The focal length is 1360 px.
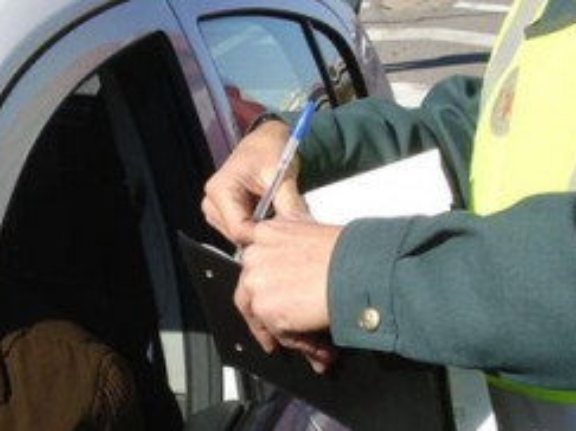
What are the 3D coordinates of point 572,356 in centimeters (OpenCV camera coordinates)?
(25, 13, 127)

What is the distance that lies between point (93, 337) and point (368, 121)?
0.59 metres

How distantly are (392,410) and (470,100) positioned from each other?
61 centimetres

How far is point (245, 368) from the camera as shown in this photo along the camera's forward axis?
164 centimetres

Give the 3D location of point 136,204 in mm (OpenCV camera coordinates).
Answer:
(-249, -18, 2229)

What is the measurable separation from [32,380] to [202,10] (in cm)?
66

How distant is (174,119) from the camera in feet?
6.99

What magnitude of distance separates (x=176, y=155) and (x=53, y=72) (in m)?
0.57

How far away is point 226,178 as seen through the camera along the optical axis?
64.6 inches

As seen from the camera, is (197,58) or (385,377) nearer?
(385,377)

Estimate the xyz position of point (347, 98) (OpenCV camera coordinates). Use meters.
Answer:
(0.14, -0.28, 3.25)

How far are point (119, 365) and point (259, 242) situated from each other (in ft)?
2.48

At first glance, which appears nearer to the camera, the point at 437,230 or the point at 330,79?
the point at 437,230

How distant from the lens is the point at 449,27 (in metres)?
15.7

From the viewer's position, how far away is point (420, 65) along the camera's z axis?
12.8 m

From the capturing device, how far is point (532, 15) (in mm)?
1775

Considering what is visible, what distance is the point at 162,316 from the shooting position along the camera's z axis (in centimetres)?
222

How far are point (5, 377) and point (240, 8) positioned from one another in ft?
2.72

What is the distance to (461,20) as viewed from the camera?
649 inches

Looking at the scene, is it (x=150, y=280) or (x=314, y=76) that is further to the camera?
(x=314, y=76)

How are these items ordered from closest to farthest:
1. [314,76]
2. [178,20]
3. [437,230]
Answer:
[437,230]
[178,20]
[314,76]

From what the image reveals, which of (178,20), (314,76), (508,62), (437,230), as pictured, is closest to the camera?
(437,230)

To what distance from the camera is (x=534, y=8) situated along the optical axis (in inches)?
70.1
